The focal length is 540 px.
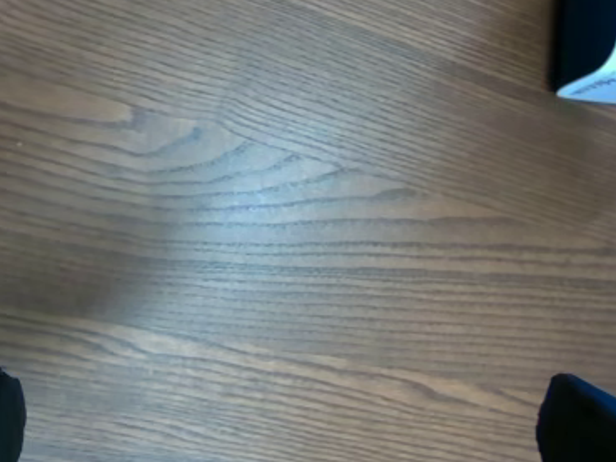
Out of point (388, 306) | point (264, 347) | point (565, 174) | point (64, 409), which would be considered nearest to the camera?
point (64, 409)

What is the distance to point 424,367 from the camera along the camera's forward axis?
0.378m

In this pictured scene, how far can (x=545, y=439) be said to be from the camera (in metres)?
0.099

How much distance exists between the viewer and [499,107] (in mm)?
384

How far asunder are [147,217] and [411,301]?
0.596 feet

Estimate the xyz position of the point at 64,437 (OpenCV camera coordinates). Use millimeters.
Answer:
(-137, 116, 301)

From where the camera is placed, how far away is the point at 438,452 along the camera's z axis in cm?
38.7

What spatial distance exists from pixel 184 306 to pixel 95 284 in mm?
52

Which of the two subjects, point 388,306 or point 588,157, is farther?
point 588,157

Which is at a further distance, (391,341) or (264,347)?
(391,341)

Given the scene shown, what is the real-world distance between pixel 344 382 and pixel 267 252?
0.330 ft

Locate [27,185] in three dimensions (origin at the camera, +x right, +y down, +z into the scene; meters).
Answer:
(-0.152, -0.024, 0.284)

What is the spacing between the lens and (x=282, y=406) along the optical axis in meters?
0.345

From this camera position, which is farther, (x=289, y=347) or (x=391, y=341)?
(x=391, y=341)

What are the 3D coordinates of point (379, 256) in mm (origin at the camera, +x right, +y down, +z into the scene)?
(46, 16, 360)

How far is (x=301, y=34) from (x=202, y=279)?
16.2cm

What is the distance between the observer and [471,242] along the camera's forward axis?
0.384 metres

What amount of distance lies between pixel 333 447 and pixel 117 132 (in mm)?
239

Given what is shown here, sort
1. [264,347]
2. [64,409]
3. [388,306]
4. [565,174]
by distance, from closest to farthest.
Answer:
[64,409]
[264,347]
[388,306]
[565,174]

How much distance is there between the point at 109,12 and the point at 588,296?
38.8 cm

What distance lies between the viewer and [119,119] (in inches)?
11.74

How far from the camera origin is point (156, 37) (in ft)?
0.990

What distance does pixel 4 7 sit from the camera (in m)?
0.273
